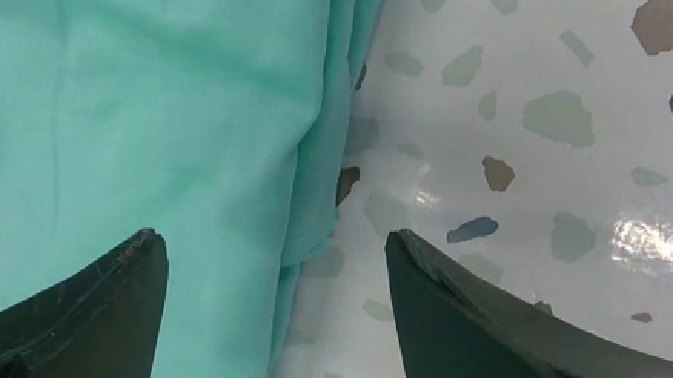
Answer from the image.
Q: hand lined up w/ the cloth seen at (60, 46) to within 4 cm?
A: no
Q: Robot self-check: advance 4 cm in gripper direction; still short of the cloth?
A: yes
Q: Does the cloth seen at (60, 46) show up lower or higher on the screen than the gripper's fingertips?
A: higher
